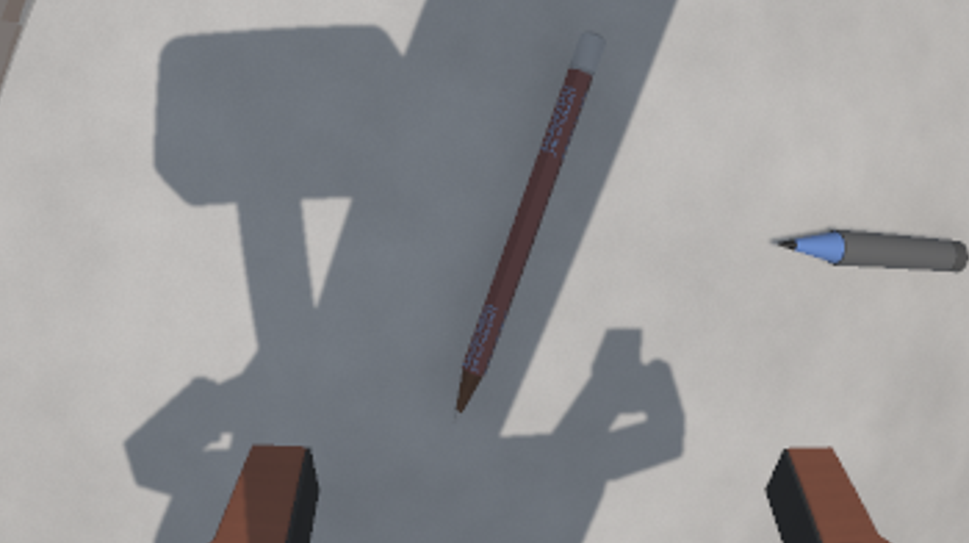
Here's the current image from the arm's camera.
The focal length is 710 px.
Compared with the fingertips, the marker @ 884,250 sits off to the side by 122 millimeters right.
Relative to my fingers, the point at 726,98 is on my right.
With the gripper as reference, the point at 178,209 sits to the left.
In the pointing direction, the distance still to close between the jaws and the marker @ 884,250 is 101 millimeters.
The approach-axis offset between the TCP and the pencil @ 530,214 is 87 millimeters.
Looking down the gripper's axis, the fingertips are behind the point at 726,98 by 118 millimeters.
